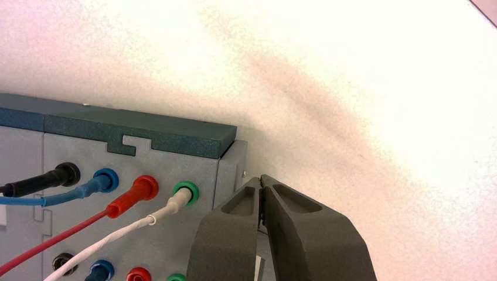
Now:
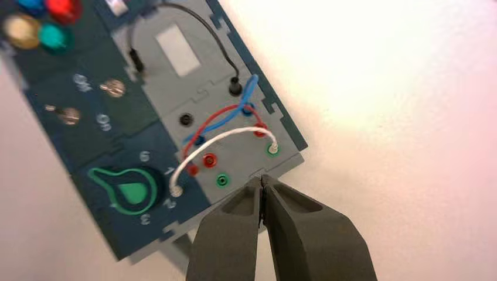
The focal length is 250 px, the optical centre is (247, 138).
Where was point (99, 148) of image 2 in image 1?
out of view
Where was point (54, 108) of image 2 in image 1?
out of view
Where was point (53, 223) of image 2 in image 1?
out of view
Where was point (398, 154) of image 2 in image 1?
out of view
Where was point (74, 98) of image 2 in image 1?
out of view
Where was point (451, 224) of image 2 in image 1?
out of view
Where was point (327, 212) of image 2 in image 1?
on the gripper
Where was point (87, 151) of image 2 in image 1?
out of view
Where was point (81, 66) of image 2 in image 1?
out of view
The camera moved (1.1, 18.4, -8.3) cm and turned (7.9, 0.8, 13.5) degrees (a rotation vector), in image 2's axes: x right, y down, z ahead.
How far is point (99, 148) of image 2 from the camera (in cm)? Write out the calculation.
Match in image 1: out of view, so can't triangulate
Depth by eye ≈ 22.9 cm
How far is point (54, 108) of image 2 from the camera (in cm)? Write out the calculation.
Match in image 1: out of view, so can't triangulate
Depth by eye ≈ 23.0 cm
